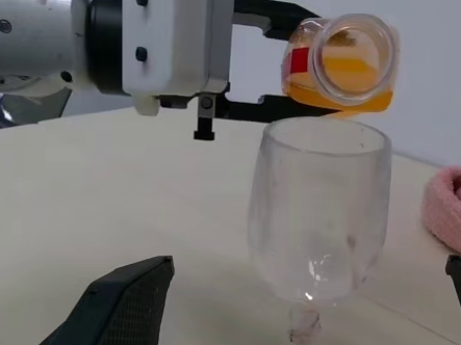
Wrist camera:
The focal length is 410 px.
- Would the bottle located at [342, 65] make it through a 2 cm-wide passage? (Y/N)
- N
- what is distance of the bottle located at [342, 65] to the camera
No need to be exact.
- Somewhere near 18 cm.
